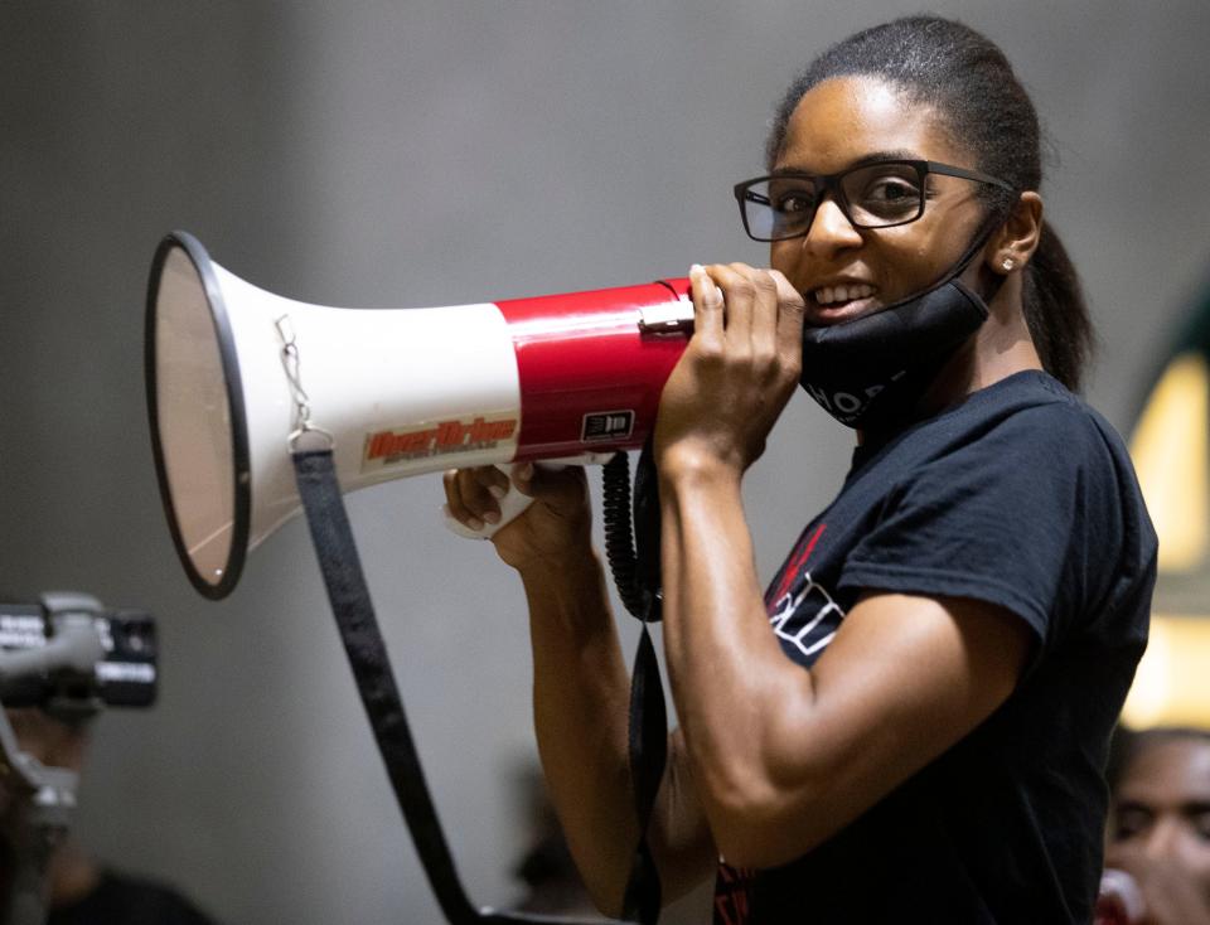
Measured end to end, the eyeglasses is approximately 0.5 ft.
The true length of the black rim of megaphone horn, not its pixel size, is 0.6 ft.
